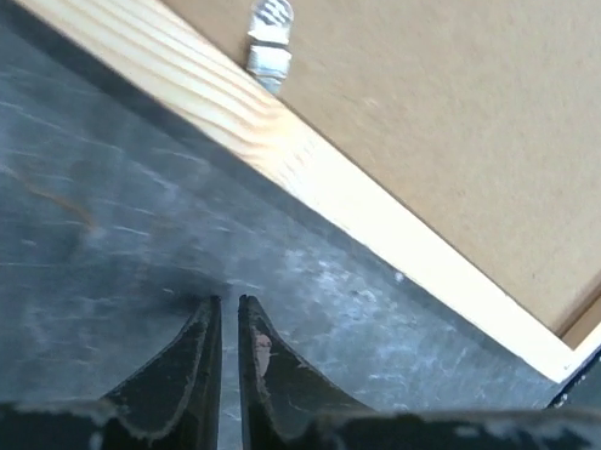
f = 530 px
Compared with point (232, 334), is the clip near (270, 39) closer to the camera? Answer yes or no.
yes
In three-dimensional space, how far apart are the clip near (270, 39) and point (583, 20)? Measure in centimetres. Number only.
9.4
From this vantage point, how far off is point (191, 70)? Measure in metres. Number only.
0.096
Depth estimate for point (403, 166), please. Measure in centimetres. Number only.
14.7
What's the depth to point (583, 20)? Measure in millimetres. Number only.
154
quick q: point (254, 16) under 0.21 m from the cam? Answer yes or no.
yes
